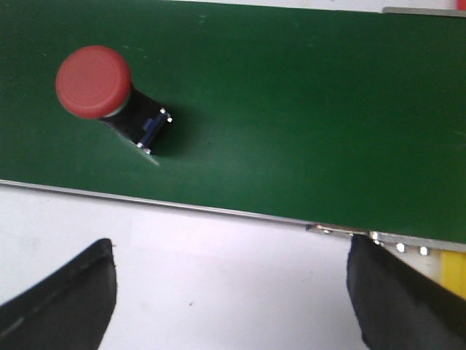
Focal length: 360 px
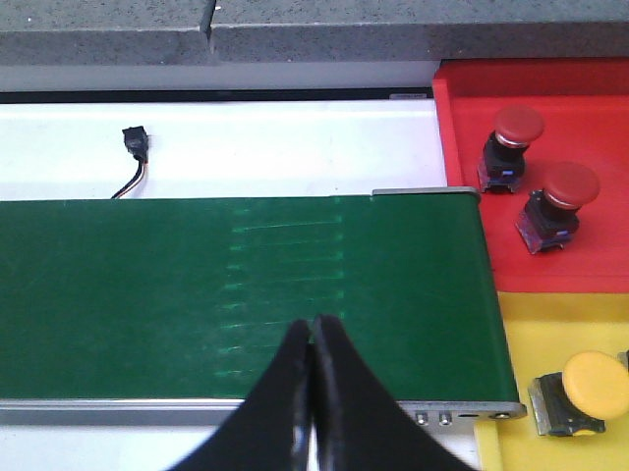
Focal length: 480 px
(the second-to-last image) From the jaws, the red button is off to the left as seen in the photo.
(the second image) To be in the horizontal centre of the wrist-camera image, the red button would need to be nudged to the left.
